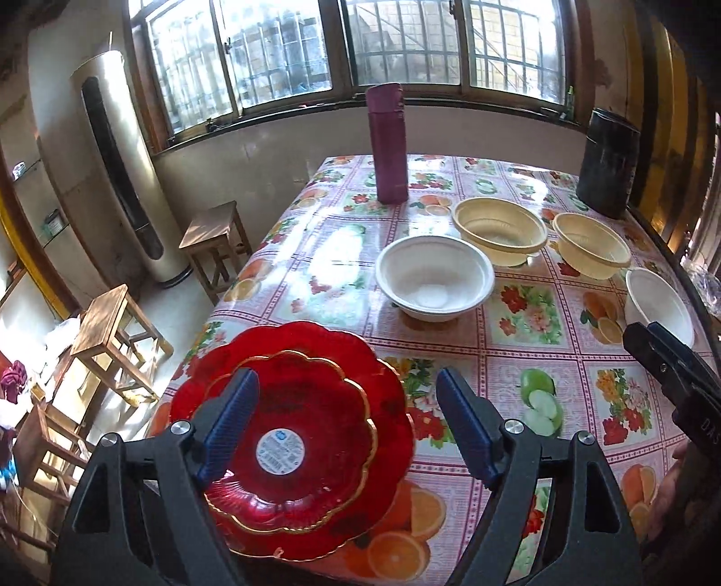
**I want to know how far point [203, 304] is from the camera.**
1.498m.

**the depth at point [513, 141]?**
0.993m.

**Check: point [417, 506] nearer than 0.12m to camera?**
No.

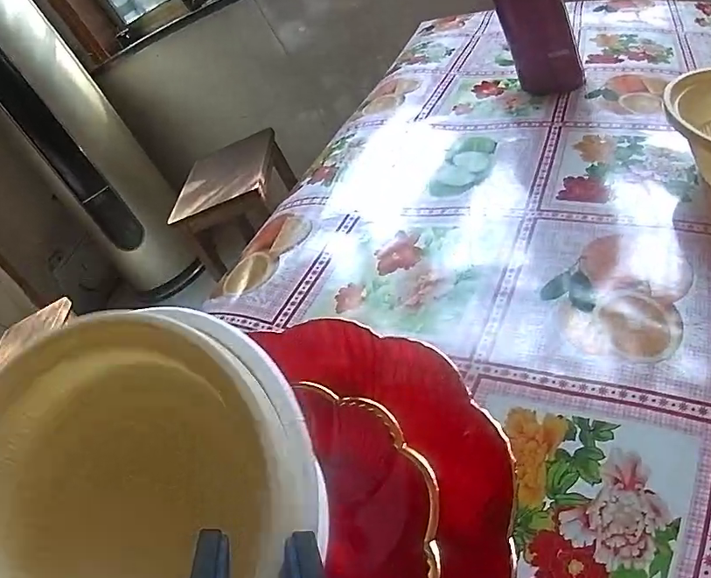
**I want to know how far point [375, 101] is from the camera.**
0.517m.

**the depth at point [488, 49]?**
0.549m.

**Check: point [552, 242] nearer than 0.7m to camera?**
Yes.

